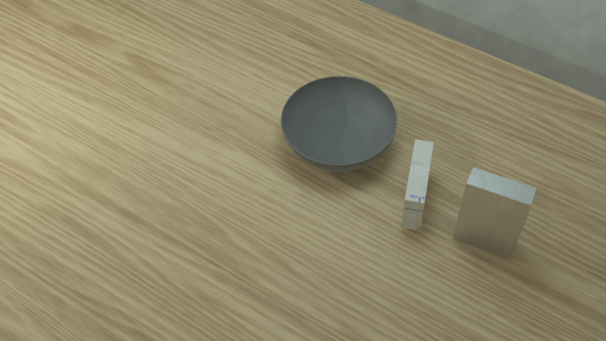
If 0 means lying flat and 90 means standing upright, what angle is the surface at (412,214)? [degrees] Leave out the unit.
90
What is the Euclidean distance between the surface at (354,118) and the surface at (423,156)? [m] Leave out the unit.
0.184
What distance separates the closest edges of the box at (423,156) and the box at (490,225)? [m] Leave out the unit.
0.051
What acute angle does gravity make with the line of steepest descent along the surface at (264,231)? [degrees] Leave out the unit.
90
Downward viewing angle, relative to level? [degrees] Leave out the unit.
53
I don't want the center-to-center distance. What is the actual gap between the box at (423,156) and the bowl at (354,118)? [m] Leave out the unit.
0.037
